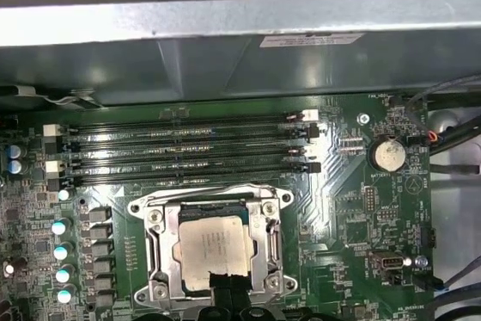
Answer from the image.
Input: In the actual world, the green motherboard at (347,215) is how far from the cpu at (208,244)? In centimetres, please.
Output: about 9.2cm
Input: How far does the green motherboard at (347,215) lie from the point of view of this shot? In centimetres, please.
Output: about 21.9cm
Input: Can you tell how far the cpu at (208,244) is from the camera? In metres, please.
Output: about 0.207m
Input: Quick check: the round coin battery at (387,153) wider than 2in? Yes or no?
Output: no
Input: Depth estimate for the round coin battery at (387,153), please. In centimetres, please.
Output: about 21.3cm
